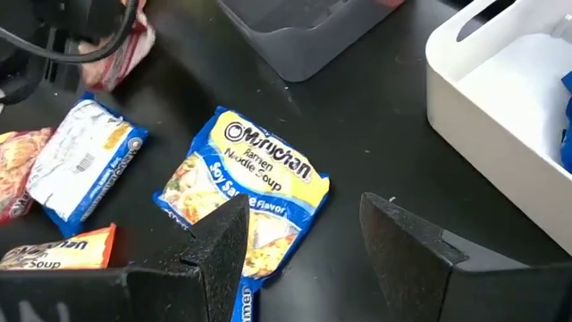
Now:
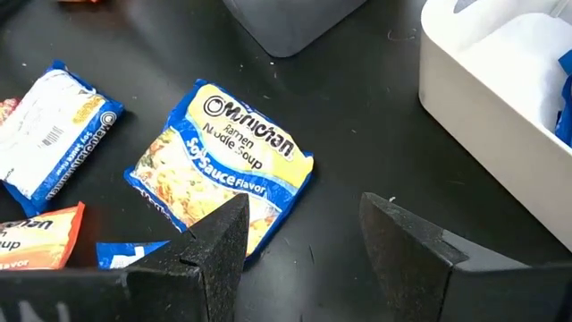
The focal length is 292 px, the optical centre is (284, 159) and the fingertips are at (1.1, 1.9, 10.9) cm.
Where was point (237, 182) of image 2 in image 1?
[258, 203]
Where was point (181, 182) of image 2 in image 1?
[207, 205]
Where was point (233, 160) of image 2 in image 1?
[254, 183]
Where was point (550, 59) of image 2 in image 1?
[553, 78]
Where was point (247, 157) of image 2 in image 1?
[266, 180]
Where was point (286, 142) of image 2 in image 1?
[303, 165]
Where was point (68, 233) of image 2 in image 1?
[102, 253]
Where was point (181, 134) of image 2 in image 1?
[205, 159]
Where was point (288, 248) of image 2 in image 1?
[308, 265]
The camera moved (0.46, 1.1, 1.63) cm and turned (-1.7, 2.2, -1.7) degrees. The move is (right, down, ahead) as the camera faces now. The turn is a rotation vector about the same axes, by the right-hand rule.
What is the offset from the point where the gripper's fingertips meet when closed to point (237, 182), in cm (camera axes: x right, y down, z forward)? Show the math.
In image 1: (258, 203)
Lens distortion: small, but the parallax is too slight for a reliable depth
Estimated depth ≈ 22.3 cm
Right of the camera = (x - centre x) × depth / focal length = (237 - 284) × 22.3 / 292 = -3.6 cm
Down from the camera = (y - centre y) × depth / focal length = (182 - 159) × 22.3 / 292 = 1.8 cm
Offset = (right, down, depth) - fingertips = (-3.6, 1.8, 22.3) - (1.1, 1.9, 10.9) = (-4.7, -0.1, 11.4) cm
Between the fingers? no
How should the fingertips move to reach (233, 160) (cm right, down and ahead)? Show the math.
In image 1: (254, 183)
Lens distortion: small
With the camera's turn undone = (254, 183) rotated by (1.7, -2.2, 1.7) degrees = (242, 173)
Shift in y = 173 - 160 = 13 px
Pixels from centre = 173 - 159 = 14 px
Depth = (focal length × move down - pixels from centre × move ahead) / shift = (292 × 1.1 - 14 × 1.63) / 13 = (321.2 - 22.82) / 13 = 298.38 / 13 = 23.0 cm
Right of the camera = (x - centre x) × depth / focal length = (233 - 284) × 23.0 / 292 = -4.0 cm
Down from the camera = (y - centre y) × depth / focal length = (160 - 159) × 23.0 / 292 = 0.1 cm
Offset = (right, down, depth) - fingertips = (-4.0, 0.1, 23.0) - (1.1, 1.9, 10.9) = (-5.1, -1.8, 12.1) cm
Between the fingers? no
